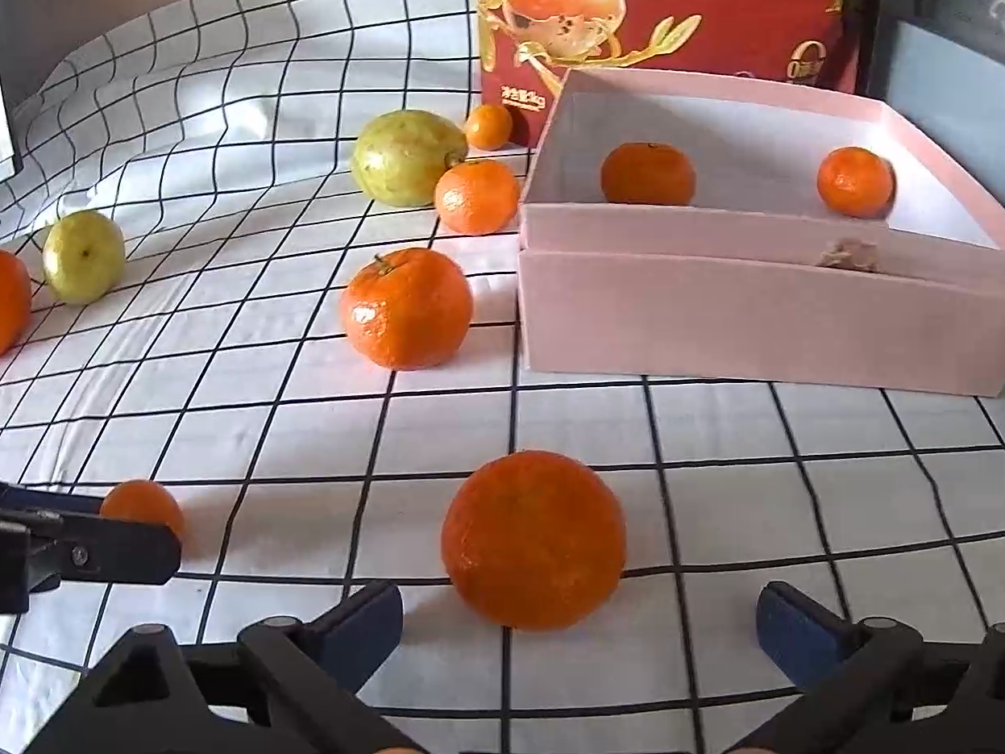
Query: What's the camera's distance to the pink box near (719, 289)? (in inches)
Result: 7.4 in.
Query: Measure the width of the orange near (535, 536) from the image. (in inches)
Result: 1.7 in.
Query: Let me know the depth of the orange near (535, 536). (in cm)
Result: 13.3 cm.
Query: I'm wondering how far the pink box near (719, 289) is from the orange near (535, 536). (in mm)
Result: 105 mm.
